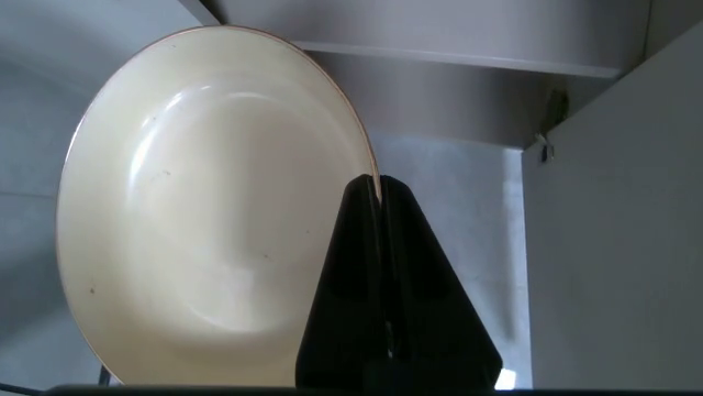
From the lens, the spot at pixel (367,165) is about thirteen centimetres away.
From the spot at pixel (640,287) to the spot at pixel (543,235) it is twenty centimetres.
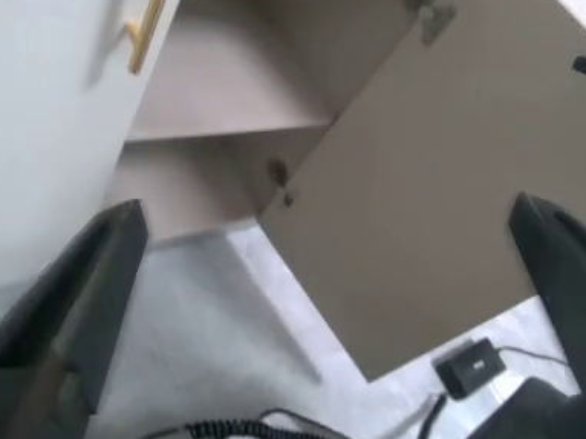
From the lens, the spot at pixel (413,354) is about eighty-nine centimetres away.
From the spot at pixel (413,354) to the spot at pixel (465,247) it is twenty-four centimetres.
